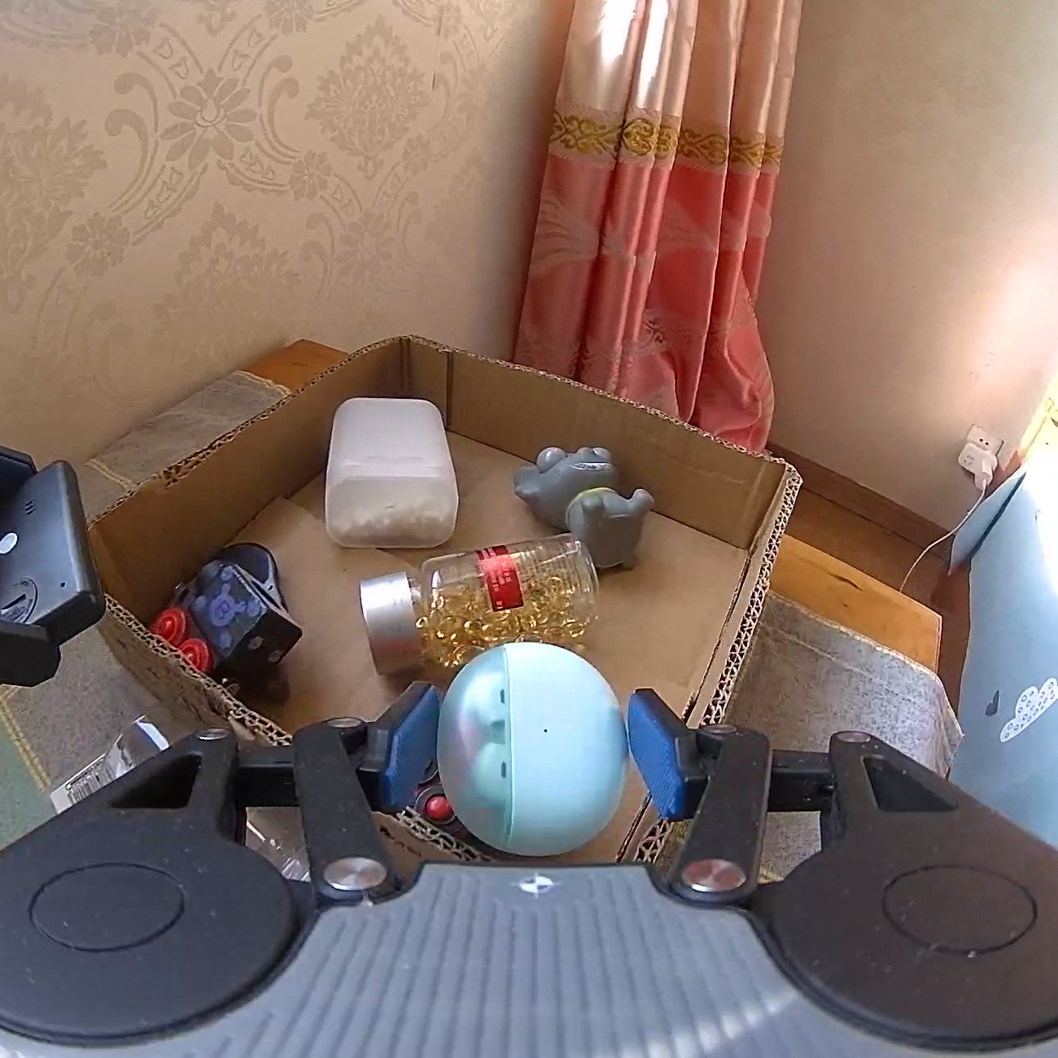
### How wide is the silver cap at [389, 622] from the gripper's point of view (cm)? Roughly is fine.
It's about 2 centimetres across.

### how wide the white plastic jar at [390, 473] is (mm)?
Probably around 62 millimetres.

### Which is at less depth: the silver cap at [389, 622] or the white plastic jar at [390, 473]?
Looks like the silver cap.

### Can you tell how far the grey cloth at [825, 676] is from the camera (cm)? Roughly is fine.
Roughly 29 centimetres.

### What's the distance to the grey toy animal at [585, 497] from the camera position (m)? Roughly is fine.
The camera is 0.28 metres from the grey toy animal at [585, 497].

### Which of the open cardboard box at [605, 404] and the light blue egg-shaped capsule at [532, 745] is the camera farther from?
The more distant is the open cardboard box.

